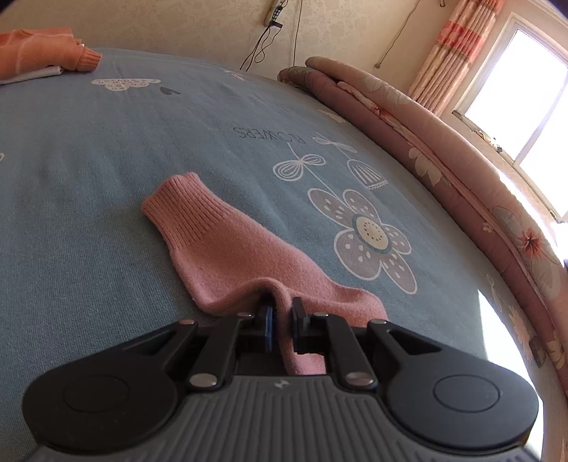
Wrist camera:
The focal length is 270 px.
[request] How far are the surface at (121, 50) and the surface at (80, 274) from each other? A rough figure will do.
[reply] 68cm
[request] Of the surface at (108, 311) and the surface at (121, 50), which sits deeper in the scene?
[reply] the surface at (121, 50)
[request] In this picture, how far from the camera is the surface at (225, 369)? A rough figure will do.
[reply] 7cm
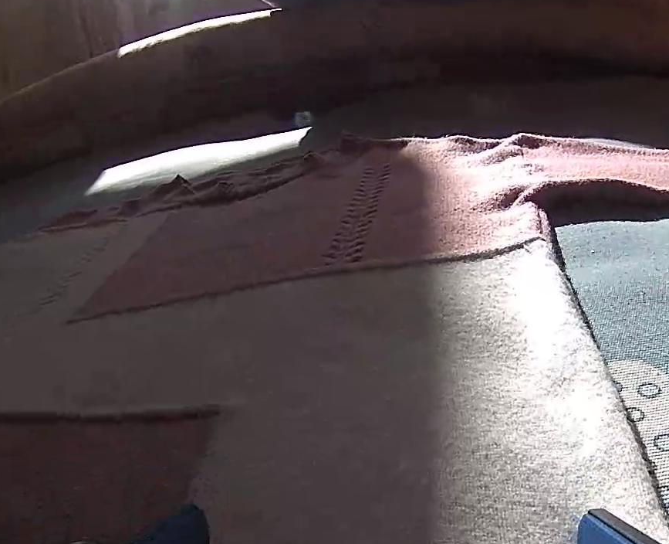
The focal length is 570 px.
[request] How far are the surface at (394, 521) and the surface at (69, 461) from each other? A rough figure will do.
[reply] 14cm
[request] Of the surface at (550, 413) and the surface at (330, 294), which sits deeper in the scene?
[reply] the surface at (330, 294)
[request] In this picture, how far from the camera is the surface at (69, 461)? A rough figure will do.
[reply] 21cm
